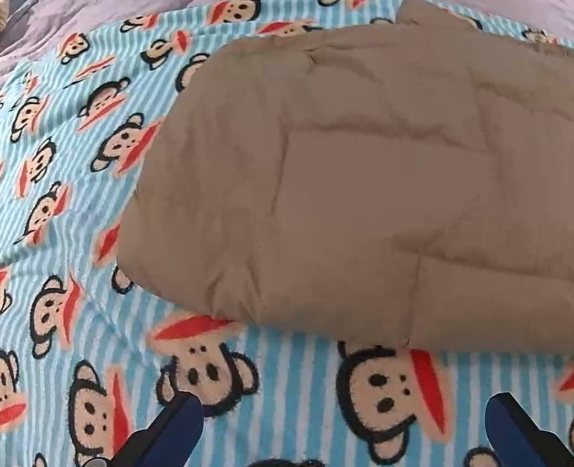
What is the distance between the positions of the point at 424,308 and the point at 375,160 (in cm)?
8.4

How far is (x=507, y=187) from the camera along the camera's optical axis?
157 millimetres

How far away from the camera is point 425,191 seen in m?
0.17

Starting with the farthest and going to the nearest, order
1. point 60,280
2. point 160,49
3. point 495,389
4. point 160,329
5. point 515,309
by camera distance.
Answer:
point 160,49, point 60,280, point 160,329, point 495,389, point 515,309

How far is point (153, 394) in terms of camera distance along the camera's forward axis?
0.20 meters

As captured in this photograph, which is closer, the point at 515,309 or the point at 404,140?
the point at 515,309

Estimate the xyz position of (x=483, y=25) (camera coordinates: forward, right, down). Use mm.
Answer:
(352, 246, -307)

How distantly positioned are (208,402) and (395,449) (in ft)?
0.40

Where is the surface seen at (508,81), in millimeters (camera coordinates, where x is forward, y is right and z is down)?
(189, 147, -117)

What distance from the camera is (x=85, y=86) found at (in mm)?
374

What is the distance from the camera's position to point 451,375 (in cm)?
17.9

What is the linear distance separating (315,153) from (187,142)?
0.304 feet

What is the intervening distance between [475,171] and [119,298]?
0.845 feet

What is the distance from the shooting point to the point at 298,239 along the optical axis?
0.591ft

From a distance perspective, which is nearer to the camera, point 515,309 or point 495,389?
point 515,309

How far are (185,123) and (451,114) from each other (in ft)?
0.58

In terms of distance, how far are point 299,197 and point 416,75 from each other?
0.12 metres

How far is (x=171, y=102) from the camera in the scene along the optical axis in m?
0.34

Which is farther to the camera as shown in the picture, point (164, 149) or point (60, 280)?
point (60, 280)

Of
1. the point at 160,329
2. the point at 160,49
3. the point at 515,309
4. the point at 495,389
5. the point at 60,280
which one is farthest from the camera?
the point at 160,49

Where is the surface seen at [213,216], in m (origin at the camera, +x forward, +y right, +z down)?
(0.203, -0.044, -0.011)

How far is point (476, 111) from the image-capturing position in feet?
0.59

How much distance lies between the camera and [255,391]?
7.72 inches
